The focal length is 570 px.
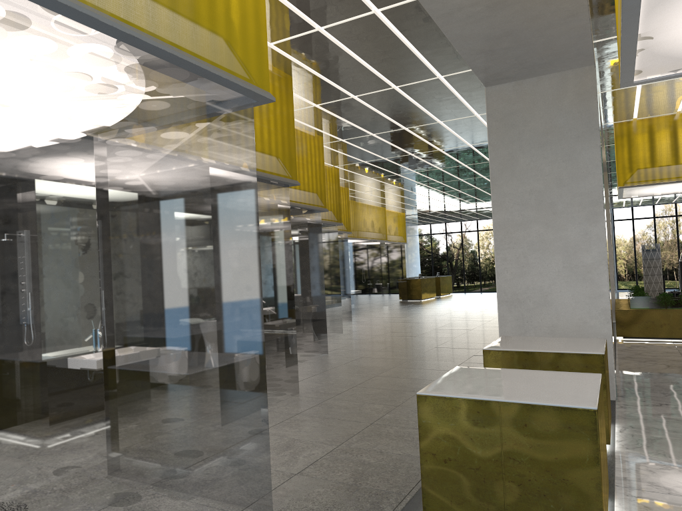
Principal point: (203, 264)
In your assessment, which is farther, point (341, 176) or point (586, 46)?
point (341, 176)

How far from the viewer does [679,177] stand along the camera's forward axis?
14549mm

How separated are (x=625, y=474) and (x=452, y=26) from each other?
5.62m

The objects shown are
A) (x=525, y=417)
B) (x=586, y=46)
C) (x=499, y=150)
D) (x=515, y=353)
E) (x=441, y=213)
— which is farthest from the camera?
(x=441, y=213)

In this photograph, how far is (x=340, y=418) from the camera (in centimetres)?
856

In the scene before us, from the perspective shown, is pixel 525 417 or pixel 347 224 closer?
pixel 525 417

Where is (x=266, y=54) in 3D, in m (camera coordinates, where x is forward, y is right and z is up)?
(5.36, 0.61, 1.98)

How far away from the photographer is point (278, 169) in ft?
32.8

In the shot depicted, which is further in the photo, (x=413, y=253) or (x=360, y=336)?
(x=413, y=253)

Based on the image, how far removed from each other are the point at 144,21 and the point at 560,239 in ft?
27.7

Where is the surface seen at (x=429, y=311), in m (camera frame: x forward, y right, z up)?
(28.92, 11.54, -2.39)

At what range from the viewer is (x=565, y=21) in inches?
292

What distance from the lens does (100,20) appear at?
3559 millimetres

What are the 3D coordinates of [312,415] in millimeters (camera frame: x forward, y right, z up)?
(8834, 1687, -2355)

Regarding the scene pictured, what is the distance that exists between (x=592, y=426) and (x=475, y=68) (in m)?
6.68

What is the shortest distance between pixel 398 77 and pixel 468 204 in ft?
86.2

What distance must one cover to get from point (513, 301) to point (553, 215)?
5.14ft

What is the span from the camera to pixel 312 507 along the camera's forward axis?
538 centimetres

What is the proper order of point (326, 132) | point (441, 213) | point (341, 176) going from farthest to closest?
point (441, 213), point (341, 176), point (326, 132)

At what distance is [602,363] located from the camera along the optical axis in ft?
21.5

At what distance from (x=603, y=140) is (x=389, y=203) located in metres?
16.8

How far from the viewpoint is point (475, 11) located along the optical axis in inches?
276

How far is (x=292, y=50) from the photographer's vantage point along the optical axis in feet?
30.8
